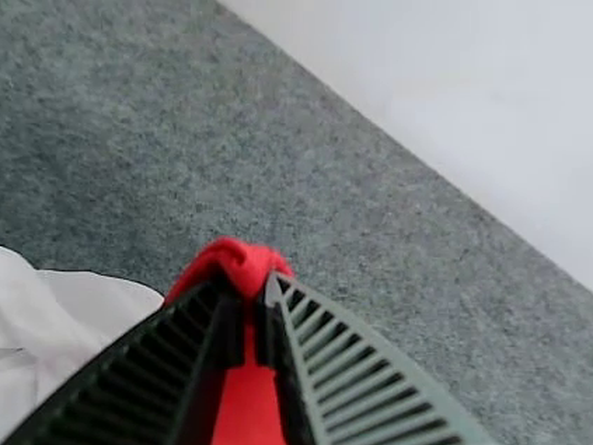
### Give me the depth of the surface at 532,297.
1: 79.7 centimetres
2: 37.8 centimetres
2

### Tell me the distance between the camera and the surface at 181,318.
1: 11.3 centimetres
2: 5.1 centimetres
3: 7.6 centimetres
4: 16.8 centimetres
1

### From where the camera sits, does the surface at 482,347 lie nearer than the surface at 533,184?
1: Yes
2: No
1

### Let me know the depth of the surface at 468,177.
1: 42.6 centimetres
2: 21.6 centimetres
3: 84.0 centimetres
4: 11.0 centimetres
1

